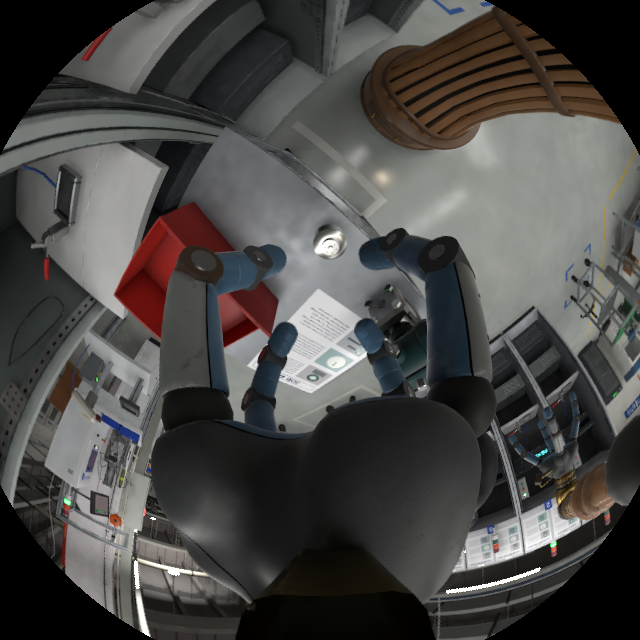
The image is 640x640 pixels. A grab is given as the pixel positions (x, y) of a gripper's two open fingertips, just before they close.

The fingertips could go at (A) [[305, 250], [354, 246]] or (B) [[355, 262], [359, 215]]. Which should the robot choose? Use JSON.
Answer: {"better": "A", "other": "misses"}

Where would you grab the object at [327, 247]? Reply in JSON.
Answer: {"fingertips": [[306, 244], [351, 237]]}

